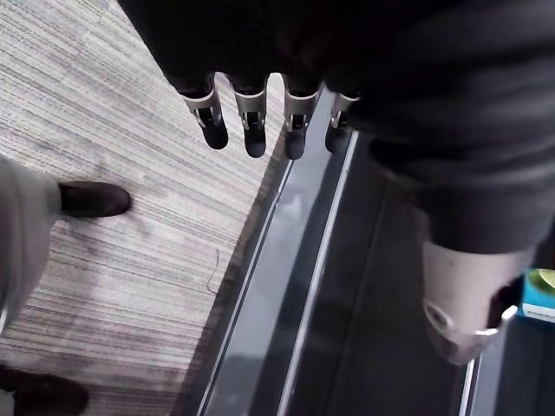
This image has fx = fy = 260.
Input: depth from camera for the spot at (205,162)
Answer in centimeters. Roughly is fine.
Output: It's about 63 centimeters away.
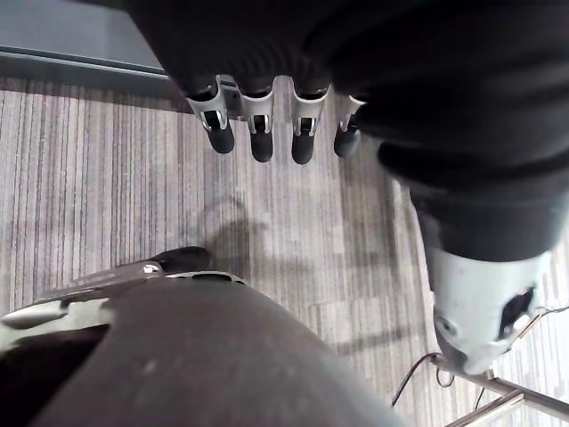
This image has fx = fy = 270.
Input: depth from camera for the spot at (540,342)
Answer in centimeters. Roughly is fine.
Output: It's about 95 centimeters away.
